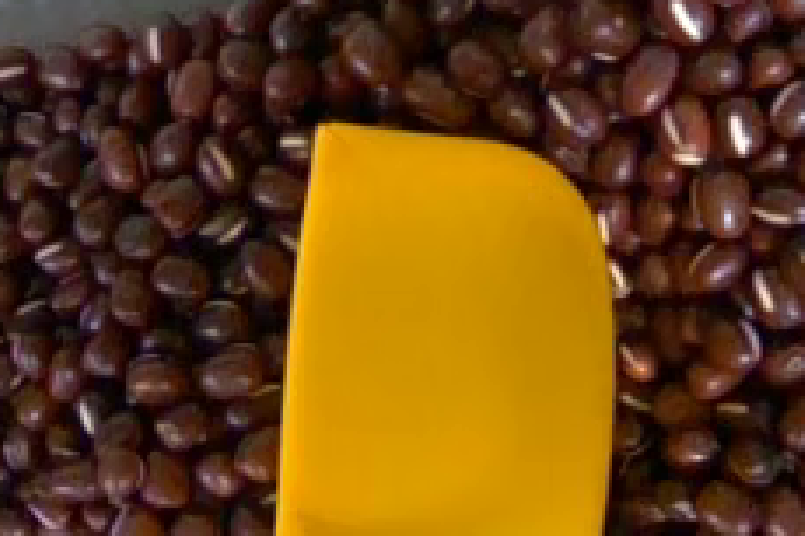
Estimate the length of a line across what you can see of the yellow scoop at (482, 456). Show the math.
True size ≈ 2.8 cm
Endpoints: (284, 444), (606, 465)
Size in pixels = √((606 − 284)² + (465 − 444)²) = 323 px
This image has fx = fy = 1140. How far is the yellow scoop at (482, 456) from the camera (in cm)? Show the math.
Depth = focal length × true size ÷ size in pixels = 1140 × 2.8 ÷ 323 = 9.9 cm
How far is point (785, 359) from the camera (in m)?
0.13
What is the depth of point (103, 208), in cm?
14.8
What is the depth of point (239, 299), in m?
0.14
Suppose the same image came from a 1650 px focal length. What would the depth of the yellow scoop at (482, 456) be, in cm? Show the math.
Depth = focal length × true size ÷ size in pixels = 1650 × 2.8 ÷ 323 = 14.3 cm
